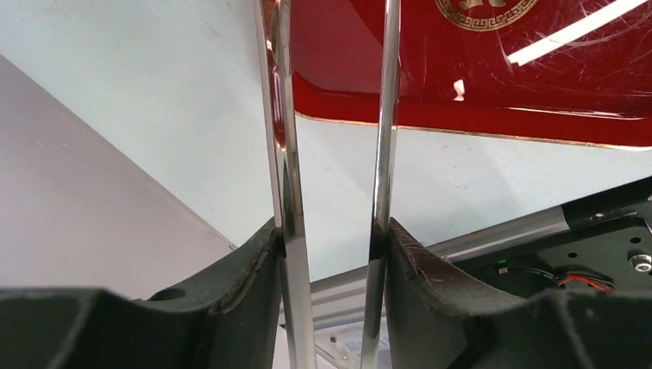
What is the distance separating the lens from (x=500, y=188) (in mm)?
263

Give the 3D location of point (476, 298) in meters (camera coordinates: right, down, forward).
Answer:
(0.028, 0.021, 0.066)

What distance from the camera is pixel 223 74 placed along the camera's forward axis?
0.262 metres

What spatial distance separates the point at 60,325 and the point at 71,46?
1.054 ft

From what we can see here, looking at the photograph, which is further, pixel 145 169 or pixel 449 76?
pixel 145 169

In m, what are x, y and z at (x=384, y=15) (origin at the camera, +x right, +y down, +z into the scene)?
(0.032, -0.092, 0.199)

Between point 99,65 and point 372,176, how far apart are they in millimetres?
227

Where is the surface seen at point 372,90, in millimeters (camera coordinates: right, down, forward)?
(30, -61, 240)

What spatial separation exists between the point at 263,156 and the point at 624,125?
0.798 ft

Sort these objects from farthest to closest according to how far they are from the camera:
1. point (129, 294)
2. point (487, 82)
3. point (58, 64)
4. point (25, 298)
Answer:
point (129, 294) → point (58, 64) → point (487, 82) → point (25, 298)

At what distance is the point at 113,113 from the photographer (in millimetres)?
318

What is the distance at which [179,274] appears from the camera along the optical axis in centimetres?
42.0

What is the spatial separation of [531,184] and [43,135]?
439mm

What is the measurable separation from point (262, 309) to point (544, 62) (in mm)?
198

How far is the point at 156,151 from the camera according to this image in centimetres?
33.6

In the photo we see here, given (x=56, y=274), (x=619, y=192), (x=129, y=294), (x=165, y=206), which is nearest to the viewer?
(x=619, y=192)

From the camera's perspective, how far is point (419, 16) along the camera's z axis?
7.83 inches

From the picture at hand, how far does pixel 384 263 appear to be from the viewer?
11.8 centimetres

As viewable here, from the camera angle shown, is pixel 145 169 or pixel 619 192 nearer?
pixel 619 192

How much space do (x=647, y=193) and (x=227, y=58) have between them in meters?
0.295

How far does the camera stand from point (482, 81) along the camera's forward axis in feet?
0.698

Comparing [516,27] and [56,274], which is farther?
[56,274]

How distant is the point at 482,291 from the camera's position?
73mm
